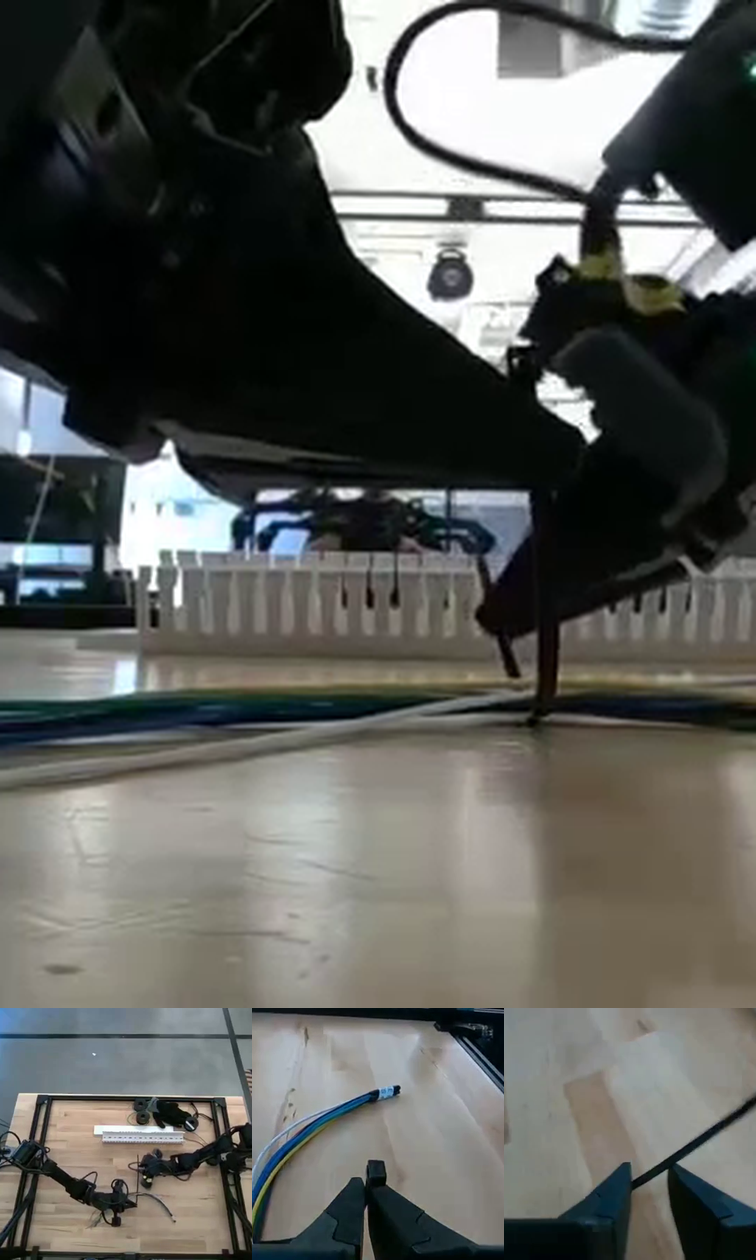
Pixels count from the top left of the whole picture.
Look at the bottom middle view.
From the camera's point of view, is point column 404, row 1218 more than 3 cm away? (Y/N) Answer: Y
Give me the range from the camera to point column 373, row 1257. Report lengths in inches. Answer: 5.6
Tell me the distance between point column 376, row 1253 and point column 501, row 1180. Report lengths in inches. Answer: 5.8
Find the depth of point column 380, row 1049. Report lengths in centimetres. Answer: 35.3
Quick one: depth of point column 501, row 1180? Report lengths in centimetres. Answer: 20.4
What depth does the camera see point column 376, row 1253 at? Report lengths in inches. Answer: 3.4
